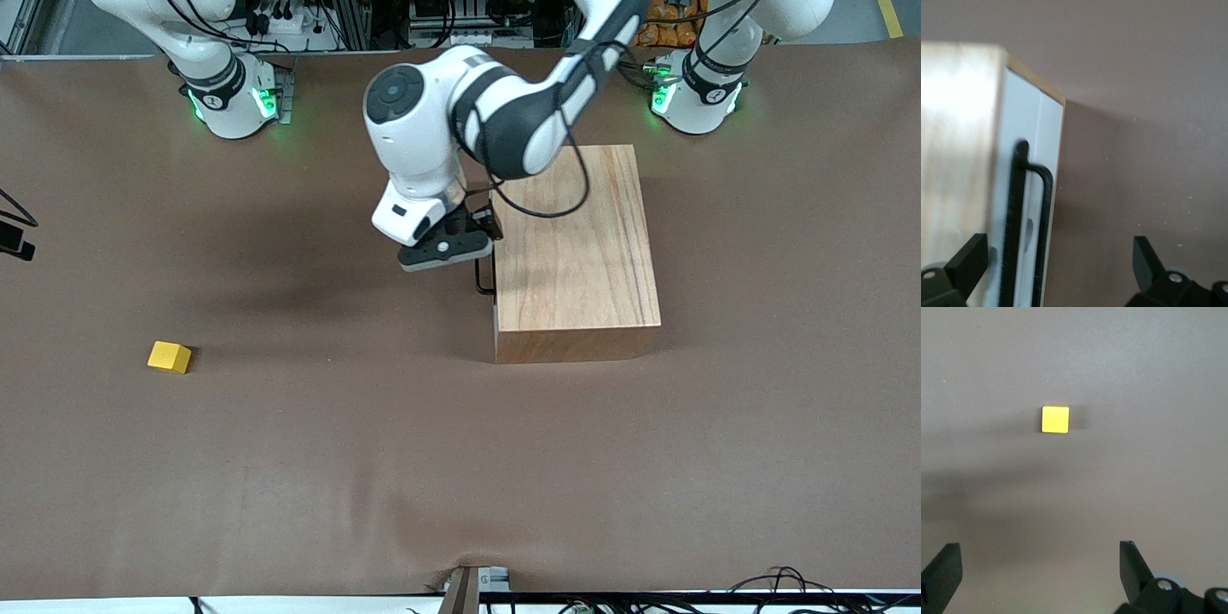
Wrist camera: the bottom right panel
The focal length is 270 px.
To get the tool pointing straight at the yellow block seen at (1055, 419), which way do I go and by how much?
0.3 inches right, 2.9 inches up.
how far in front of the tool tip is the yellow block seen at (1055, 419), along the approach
14.4 inches.
